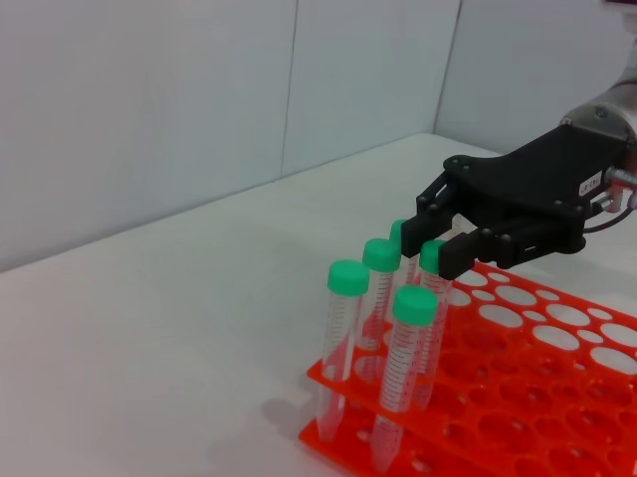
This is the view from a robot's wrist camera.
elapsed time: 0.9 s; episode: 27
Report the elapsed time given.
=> 0.9 s
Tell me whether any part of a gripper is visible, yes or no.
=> Yes, it is.
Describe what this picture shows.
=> A black robotic gripper is positioned at a group of clear tubes with green caps standing in a red rack on a white surface.
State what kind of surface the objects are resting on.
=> They are on a plain white surface.
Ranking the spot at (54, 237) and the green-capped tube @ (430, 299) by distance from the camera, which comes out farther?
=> That's the spot at (54, 237).
